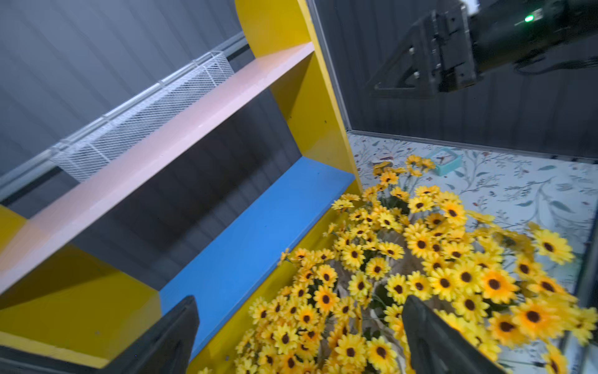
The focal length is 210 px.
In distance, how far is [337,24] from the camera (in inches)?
26.95

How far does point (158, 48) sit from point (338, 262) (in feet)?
2.031

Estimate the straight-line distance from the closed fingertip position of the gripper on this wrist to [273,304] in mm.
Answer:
278

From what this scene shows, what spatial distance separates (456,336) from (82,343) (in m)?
0.406

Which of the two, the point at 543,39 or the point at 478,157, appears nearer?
the point at 543,39

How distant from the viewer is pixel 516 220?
414 millimetres

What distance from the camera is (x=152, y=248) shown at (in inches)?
24.15

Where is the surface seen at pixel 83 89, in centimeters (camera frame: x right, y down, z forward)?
(-46.2, -19.5, 44.8)

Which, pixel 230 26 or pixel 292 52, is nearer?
pixel 292 52

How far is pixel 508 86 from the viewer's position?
488mm

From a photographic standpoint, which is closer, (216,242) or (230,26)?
(216,242)

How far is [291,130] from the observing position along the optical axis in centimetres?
57.7

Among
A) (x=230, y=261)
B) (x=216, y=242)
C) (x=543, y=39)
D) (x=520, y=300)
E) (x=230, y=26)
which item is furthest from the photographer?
(x=230, y=26)

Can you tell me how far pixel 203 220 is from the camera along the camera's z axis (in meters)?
0.687

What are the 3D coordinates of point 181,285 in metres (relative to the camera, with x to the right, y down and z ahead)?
(-0.264, 0.208, 0.470)

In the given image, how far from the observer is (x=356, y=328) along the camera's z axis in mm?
306

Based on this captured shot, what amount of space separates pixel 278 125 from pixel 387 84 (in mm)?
570

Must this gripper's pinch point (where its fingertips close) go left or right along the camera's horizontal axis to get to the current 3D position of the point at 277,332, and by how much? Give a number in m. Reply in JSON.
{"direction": "left", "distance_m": 0.031}

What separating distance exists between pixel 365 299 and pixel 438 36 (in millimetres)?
315

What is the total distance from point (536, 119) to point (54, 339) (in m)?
0.939

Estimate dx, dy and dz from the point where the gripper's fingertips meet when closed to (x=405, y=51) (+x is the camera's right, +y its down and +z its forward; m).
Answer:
(0.108, -0.179, 0.117)

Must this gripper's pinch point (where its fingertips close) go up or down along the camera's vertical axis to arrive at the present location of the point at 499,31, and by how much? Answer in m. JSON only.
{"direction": "up", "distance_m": 0.178}

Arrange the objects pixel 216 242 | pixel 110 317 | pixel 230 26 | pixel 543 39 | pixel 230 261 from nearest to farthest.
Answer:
pixel 543 39
pixel 110 317
pixel 230 261
pixel 216 242
pixel 230 26

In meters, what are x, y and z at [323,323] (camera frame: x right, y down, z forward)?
(0.036, 0.183, 0.300)

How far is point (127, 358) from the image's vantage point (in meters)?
0.062

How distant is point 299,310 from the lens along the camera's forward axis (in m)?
0.316

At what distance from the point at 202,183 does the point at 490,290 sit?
0.679 meters
